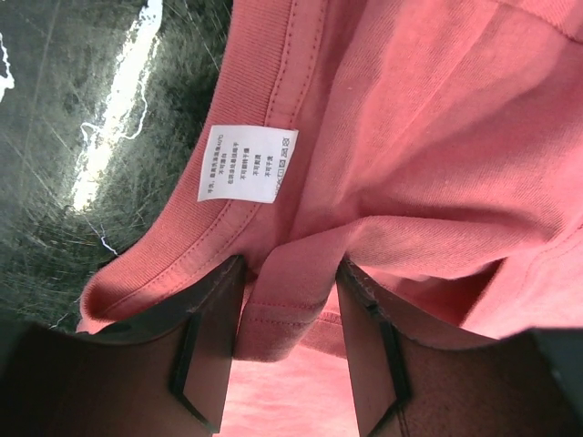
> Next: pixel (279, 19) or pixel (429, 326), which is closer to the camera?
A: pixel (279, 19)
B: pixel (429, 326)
B
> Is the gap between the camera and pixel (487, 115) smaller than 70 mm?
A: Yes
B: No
B
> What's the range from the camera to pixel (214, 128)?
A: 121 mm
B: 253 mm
A
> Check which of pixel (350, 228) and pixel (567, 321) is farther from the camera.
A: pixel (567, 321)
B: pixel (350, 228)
A
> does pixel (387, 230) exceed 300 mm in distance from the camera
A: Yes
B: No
B
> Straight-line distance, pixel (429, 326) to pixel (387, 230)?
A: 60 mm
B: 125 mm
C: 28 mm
A
